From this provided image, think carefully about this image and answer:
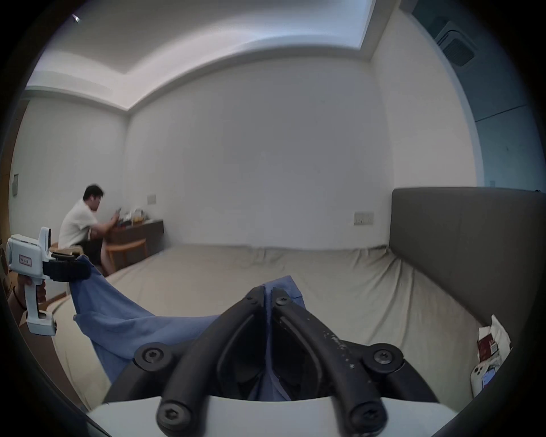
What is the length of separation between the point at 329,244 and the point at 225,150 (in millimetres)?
1211

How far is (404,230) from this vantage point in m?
0.90

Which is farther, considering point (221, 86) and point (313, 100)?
point (221, 86)

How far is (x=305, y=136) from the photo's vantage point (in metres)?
1.19

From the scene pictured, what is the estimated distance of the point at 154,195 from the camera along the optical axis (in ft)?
4.99

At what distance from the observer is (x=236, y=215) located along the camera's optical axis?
137.7cm

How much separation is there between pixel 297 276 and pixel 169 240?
148.6 centimetres

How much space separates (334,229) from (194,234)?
1304mm

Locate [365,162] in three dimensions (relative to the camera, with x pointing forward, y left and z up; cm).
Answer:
(112.8, -75.8, 46.0)

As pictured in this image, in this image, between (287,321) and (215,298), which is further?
(215,298)

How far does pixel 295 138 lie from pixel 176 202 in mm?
1305

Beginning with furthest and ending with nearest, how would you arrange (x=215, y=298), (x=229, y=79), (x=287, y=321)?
(x=229, y=79)
(x=215, y=298)
(x=287, y=321)

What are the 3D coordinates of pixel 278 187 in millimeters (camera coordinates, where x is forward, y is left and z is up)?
(1285, -44, 252)

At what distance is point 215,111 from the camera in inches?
49.87

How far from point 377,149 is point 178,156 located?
6.144 ft

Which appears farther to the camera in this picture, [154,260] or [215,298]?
[154,260]

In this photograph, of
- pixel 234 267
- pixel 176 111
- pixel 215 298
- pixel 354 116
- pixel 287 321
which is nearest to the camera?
pixel 287 321

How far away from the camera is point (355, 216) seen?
3.957ft

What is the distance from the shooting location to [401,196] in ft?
3.08

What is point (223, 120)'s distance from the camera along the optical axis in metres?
1.27

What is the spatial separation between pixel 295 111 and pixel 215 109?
772 mm

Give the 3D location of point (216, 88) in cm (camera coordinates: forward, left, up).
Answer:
(123.0, 57.7, 132.5)

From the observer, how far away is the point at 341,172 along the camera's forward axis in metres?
1.18
